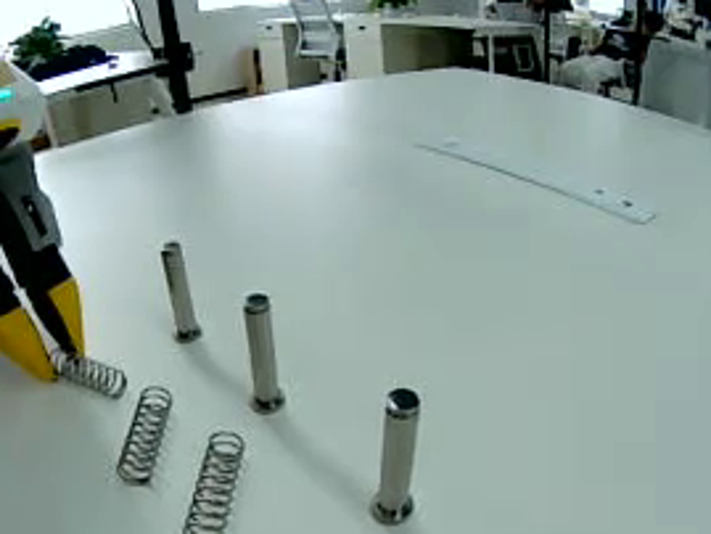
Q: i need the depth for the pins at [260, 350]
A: 24.3 centimetres
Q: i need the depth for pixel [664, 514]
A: 19.8 centimetres
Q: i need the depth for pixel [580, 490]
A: 21.3 centimetres
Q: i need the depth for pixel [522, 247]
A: 41.9 centimetres
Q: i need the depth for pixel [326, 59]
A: 455.1 centimetres
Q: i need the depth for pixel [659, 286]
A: 36.7 centimetres
